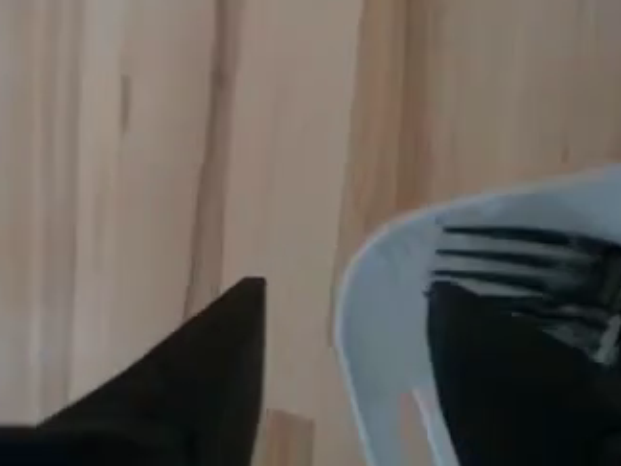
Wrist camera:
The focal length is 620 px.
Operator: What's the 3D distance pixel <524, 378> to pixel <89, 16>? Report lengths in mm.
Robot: 217
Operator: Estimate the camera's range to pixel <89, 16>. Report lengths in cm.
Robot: 23.1
